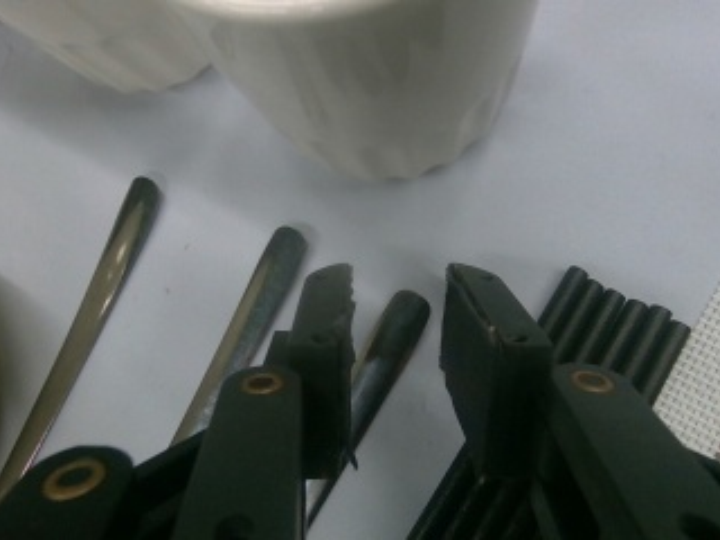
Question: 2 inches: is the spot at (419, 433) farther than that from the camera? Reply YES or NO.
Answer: YES.

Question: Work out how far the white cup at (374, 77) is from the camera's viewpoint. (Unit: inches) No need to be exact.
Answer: Approximately 3 inches.

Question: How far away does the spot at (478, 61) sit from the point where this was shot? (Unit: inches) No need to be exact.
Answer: Approximately 3 inches.

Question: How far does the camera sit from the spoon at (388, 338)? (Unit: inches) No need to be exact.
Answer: Approximately 4 inches.

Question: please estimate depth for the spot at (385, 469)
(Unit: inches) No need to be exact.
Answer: Approximately 4 inches.

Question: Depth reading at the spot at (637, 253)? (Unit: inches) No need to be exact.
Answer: Approximately 4 inches.

